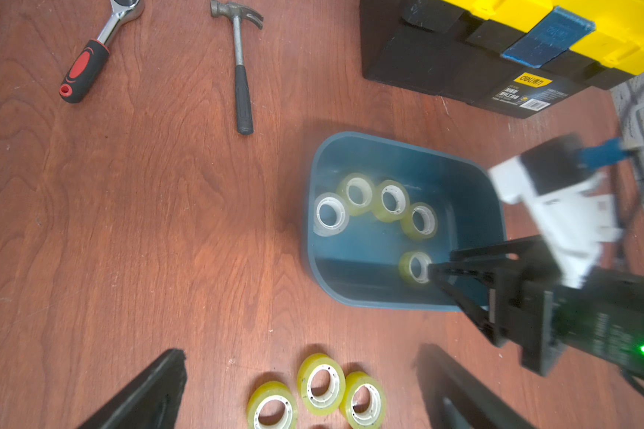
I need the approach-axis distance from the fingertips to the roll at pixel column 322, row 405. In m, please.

0.079 m

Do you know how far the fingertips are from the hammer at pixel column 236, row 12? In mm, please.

378 mm

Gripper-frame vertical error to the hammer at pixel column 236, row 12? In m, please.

Up by 0.159 m

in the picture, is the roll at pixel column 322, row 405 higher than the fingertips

No

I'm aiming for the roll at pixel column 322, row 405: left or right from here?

Right

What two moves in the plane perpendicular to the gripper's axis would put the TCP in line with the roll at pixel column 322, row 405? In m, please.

Right by 0.019 m / down by 0.185 m

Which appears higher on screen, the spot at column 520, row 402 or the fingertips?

The fingertips

